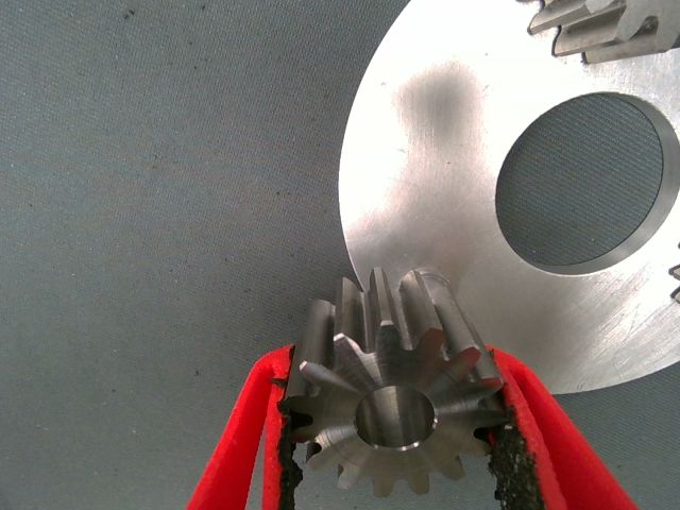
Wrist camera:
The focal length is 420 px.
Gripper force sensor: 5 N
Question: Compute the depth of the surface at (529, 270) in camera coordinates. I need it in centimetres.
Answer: 12.3

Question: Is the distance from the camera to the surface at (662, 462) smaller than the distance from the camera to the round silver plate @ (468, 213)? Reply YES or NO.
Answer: NO

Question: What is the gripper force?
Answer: The gripper force is 5 N.

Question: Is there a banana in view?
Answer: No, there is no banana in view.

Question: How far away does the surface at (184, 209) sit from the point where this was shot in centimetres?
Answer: 12.4

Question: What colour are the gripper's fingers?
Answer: Red, with some black

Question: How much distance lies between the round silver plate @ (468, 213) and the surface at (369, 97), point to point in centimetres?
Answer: 4.2

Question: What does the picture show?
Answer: A gripper with red fingers holds a silver metal gear by a round metal plate with a large hole, with parts of other gears visible on the plate, all over a grey surface.

